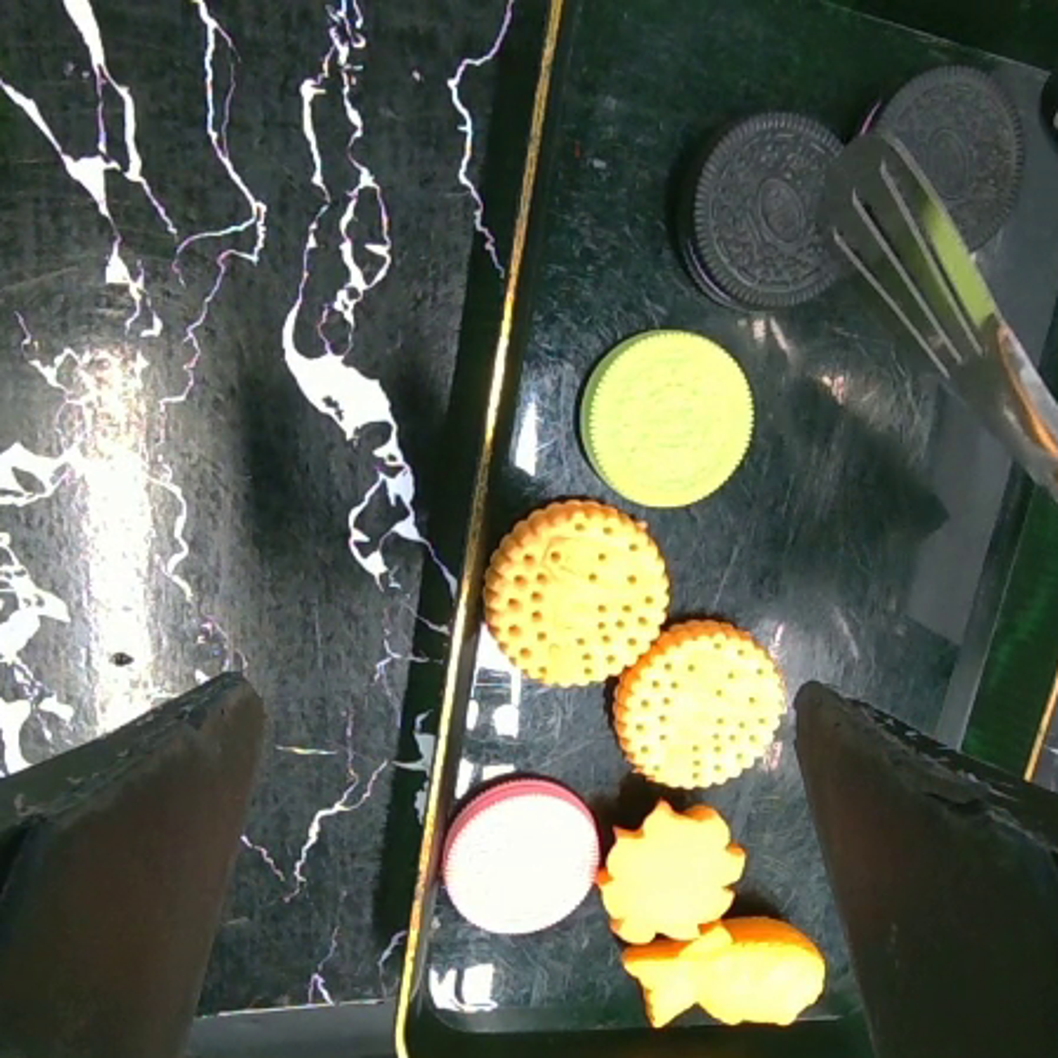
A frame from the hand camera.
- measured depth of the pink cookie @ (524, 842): 25.3 centimetres
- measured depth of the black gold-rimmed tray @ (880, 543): 26.5 centimetres
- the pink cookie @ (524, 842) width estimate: 4.3 centimetres
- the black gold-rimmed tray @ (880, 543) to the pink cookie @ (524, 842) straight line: 13.2 centimetres
